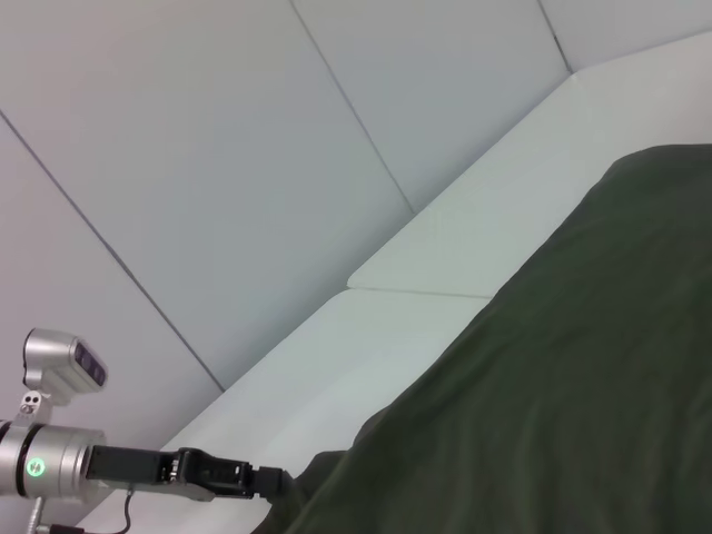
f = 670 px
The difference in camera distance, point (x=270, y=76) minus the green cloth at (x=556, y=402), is 40 centimeters.
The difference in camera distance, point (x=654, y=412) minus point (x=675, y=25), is -53 centimeters.
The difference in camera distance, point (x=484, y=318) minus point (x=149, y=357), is -21 centimeters.
